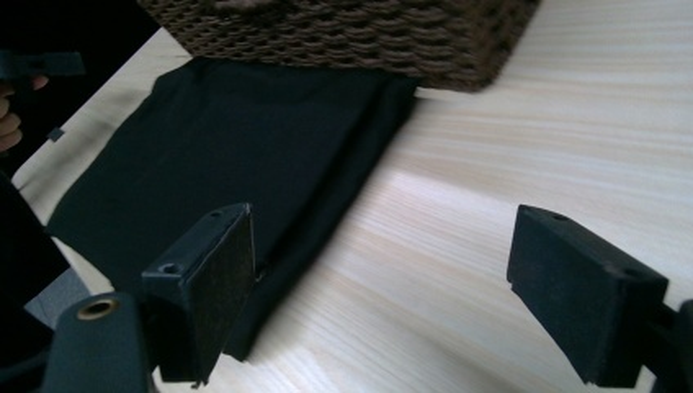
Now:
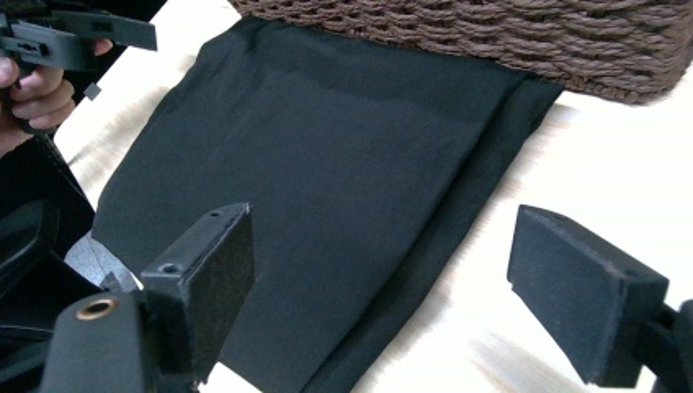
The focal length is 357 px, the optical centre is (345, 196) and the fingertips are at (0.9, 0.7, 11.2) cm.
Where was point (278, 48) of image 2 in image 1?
[221, 77]
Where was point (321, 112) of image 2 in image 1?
[251, 118]
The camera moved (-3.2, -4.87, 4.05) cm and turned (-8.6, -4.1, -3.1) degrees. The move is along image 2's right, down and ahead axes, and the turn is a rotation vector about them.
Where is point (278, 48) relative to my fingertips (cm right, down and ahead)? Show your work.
In image 1: (221, 77)
Lens distortion: small
With the camera's turn undone = (221, 77) rotated by (8.6, 4.1, 3.1) degrees = (250, 11)
Shift in y = 11 - 48 = -37 px
Pixels from centre = 11 - 196 = -185 px
Depth = (focal length * move down - pixels from centre * move ahead) / shift = (357 * (-4.87) - (-185) * 4.05) / (-37) = (-1738.59 - (-749.25)) / (-37) = -989.34 / (-37) = 26.7 cm
Right of the camera = (x - centre x) * depth / focal length = (278 - 345) * 26.7 / 357 = -5.0 cm
Down from the camera = (y - centre y) * depth / focal length = (48 - 196) * 26.7 / 357 = -11.1 cm
Offset = (right, down, depth) - fingertips = (-5.0, -11.1, 26.7) - (0.9, 0.7, 11.2) = (-5.9, -11.8, 15.5) cm
Between the fingers? no
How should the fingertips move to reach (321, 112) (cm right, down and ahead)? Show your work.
In image 1: (251, 118)
Lens distortion: small
With the camera's turn undone = (251, 118) rotated by (8.6, 4.1, 3.1) degrees = (280, 57)
Shift in y = 57 - 112 = -55 px
Pixels from centre = 57 - 196 = -139 px
Depth = (focal length * move down - pixels from centre * move ahead) / shift = (357 * (-4.87) - (-139) * 4.05) / (-55) = (-1738.59 - (-562.95)) / (-55) = -1175.64 / (-55) = 21.4 cm
Right of the camera = (x - centre x) * depth / focal length = (321 - 345) * 21.4 / 357 = -1.4 cm
Down from the camera = (y - centre y) * depth / focal length = (112 - 196) * 21.4 / 357 = -5.0 cm
Offset = (right, down, depth) - fingertips = (-1.4, -5.0, 21.4) - (0.9, 0.7, 11.2) = (-2.3, -5.7, 10.2) cm
Between the fingers? no
